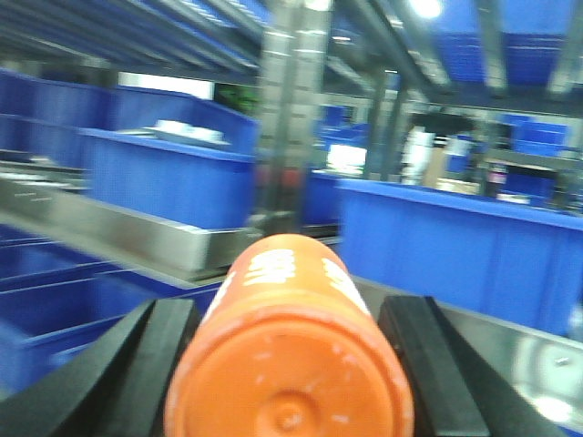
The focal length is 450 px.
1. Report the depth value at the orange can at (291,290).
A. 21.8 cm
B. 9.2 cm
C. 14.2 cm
B
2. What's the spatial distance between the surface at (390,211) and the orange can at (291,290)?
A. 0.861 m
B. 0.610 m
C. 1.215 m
B
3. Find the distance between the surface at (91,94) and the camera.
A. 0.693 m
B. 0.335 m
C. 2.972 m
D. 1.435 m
D
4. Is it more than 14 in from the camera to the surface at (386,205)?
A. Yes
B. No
A
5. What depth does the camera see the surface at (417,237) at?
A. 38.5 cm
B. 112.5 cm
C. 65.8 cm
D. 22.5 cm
C
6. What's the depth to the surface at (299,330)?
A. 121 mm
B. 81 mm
B
